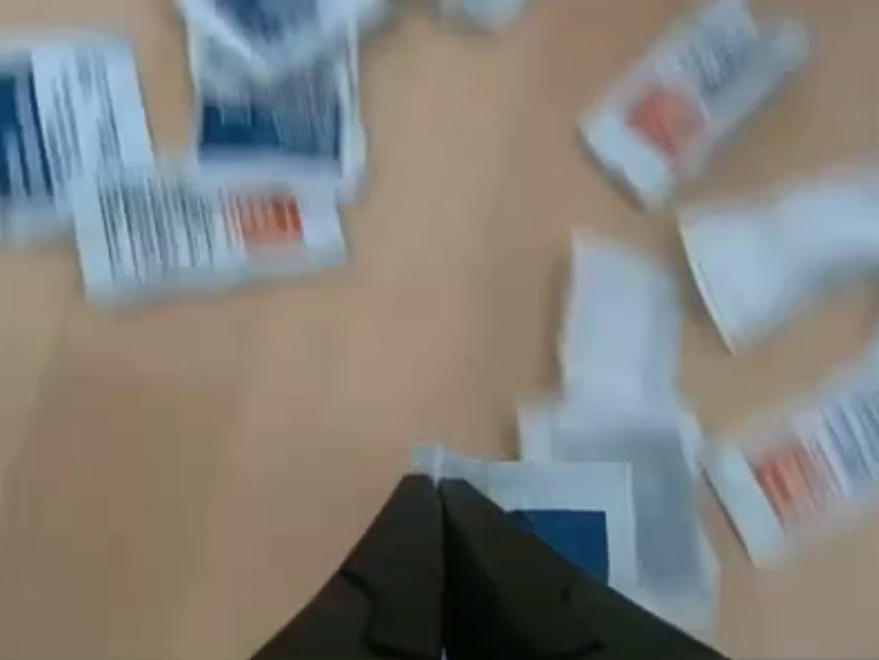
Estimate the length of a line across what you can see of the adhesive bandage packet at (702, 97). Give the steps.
True size ≈ 3.0 cm
Opposite edges: (654, 52), (736, 129)
Size in the image = √((736 − 654)² + (129 − 52)²) = 112 px
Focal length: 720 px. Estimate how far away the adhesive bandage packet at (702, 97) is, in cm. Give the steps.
Distance = focal length × true size / size in the image = 720 × 3.0 / 112 = 19.3 cm
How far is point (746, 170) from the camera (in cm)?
19.3
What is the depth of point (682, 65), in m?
0.193
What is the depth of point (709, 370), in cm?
18.6
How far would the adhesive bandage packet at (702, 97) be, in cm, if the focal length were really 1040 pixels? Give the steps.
Distance = focal length × true size / size in the image = 1040 × 3.0 / 112 = 27.9 cm
